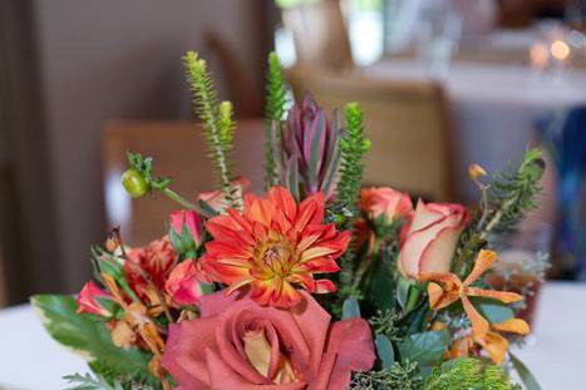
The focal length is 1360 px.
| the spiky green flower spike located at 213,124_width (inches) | 0.8 |
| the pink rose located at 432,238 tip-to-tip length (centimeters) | 5.8 |
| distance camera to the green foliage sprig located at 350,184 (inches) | 36.5 |
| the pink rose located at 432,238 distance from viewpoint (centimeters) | 92.5 |
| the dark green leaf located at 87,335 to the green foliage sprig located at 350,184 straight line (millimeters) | 251 |
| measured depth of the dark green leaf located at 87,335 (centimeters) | 103.6 |
